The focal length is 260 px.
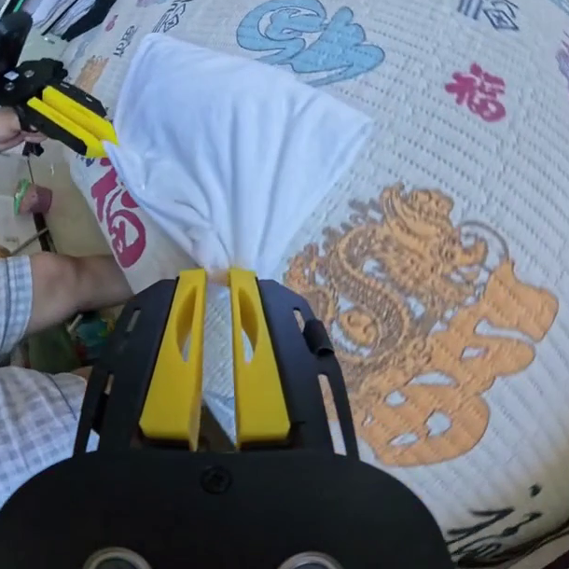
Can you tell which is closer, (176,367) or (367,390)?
(176,367)

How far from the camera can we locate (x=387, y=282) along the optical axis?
0.520 feet

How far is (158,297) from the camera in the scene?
0.092m

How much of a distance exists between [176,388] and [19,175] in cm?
262.9

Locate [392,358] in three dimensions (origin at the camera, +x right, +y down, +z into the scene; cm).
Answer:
(6.9, 4.5, 15.8)

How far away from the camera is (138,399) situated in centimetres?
5.9

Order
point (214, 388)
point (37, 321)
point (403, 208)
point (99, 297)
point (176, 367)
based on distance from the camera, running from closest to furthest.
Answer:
1. point (176, 367)
2. point (403, 208)
3. point (214, 388)
4. point (37, 321)
5. point (99, 297)

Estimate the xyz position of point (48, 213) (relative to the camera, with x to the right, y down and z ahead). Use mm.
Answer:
(-1574, -498, 1249)

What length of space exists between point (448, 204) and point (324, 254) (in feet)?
0.277

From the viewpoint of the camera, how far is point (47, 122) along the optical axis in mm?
152

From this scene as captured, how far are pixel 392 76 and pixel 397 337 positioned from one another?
172mm

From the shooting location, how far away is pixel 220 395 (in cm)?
19.8

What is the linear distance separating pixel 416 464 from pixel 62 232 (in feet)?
5.858

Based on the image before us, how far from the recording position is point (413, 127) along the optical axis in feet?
0.474

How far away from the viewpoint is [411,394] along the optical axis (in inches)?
6.05

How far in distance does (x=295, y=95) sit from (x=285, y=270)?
0.126 metres

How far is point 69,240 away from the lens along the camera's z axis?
1.130 m

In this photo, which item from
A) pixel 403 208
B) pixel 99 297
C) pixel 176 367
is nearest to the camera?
pixel 176 367

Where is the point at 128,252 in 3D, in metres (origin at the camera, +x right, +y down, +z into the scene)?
(-0.165, -0.035, 0.244)

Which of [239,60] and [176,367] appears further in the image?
[239,60]

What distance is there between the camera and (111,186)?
0.253 metres

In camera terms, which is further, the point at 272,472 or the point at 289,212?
the point at 289,212
